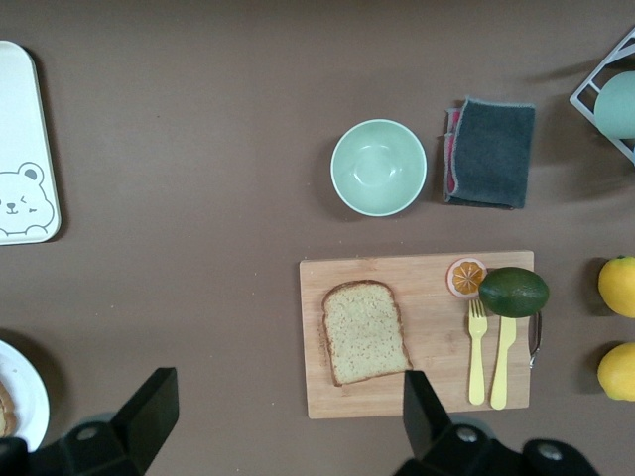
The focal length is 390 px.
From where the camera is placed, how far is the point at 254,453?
0.590 metres

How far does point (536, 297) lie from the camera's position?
0.479m

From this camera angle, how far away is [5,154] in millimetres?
527

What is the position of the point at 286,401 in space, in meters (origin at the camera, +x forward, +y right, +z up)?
(0.578, -0.051, -0.244)

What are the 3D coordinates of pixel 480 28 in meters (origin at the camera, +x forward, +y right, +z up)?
(0.508, 0.214, 0.282)

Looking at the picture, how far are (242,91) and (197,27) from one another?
0.102 meters

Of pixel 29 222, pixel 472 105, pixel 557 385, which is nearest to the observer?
pixel 472 105

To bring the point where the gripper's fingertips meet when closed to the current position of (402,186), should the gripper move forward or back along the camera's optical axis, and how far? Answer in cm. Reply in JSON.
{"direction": "forward", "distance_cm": 34.2}

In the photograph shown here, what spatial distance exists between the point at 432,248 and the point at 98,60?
52.5 cm

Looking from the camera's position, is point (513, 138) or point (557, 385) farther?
point (557, 385)

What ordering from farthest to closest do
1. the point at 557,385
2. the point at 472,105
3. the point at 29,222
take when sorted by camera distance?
the point at 557,385 → the point at 29,222 → the point at 472,105

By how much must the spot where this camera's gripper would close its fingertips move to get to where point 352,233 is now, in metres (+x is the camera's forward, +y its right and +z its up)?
(0.381, 0.057, 0.068)

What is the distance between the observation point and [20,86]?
1.682ft

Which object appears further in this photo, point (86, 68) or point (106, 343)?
point (106, 343)

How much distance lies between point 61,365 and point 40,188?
26.4cm

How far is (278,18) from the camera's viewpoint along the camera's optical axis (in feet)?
1.662

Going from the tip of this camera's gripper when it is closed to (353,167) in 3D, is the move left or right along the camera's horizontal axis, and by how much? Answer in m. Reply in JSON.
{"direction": "right", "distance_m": 0.056}

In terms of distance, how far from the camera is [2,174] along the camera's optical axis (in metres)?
0.531

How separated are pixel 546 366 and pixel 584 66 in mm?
428

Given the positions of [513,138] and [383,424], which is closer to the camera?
[513,138]

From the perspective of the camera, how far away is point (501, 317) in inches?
21.37

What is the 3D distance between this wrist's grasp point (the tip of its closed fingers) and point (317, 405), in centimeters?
44.2

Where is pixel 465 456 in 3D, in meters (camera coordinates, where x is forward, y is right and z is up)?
(0.096, 0.037, -0.055)

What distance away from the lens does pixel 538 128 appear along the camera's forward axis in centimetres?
52.4

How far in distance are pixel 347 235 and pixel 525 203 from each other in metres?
0.254

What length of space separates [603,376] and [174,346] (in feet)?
2.039

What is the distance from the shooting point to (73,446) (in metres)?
0.100
